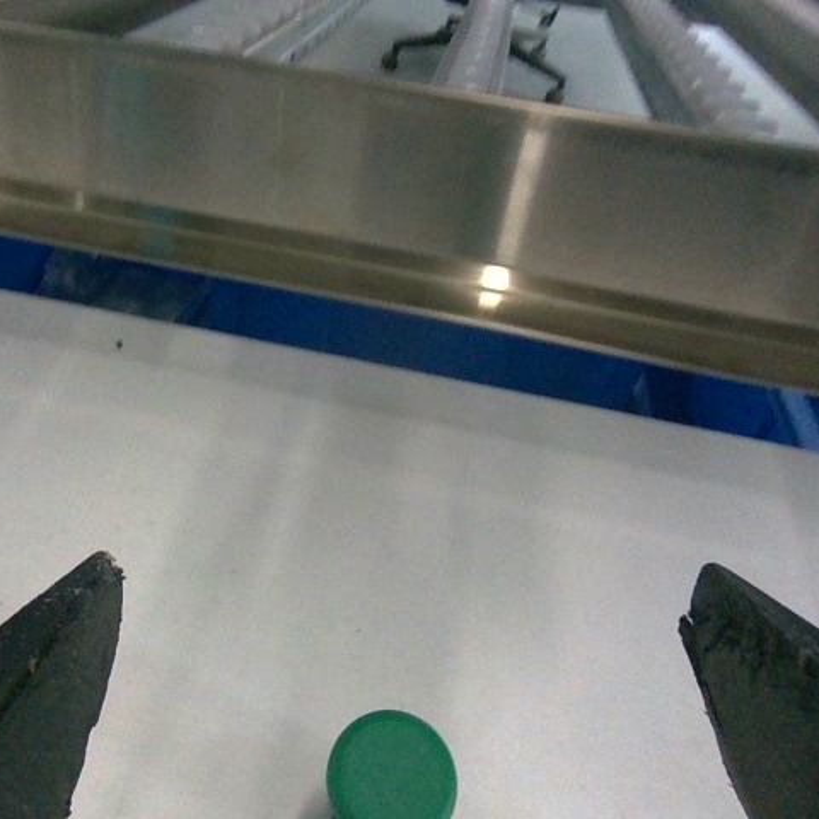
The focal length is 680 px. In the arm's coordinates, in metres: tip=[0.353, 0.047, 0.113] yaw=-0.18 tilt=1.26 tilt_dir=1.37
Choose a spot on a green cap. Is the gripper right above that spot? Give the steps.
Green cap: at (391, 765)
Where the gripper would land: (352, 787)
Error right in the image: about 0.011 m
Error up in the image: about 0.006 m
Image right, in the arm's axes = (cos(yaw), sin(yaw)) = (cos(-0.18), sin(-0.18)) = (0.984, -0.179)
Image up, in the arm's axes = (-sin(yaw), cos(yaw)) = (0.179, 0.984)
Move = error right * image right + error up * image up = 0.011 * (0.984, -0.179) + 0.006 * (0.179, 0.984) = (0.012, 0.004) m
New position = tip + move = (0.353, 0.047) + (0.012, 0.004) = (0.365, 0.051) m
Length of the move = sqrt(0.012^2 + 0.004^2) = 0.013 m
Lined up (within 0.02 m)? 0.013 < 0.02, so yes
